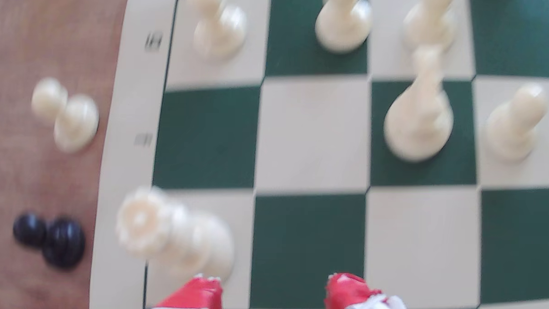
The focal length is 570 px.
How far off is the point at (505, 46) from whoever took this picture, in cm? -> 18.4 centimetres.
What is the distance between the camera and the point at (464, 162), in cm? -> It's about 17.6 centimetres away.
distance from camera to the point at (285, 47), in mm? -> Close to 198 millimetres.
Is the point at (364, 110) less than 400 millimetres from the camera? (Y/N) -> Y
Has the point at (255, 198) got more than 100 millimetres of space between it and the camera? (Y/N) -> Y
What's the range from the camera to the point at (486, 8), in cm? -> I'd estimate 18.9 centimetres.
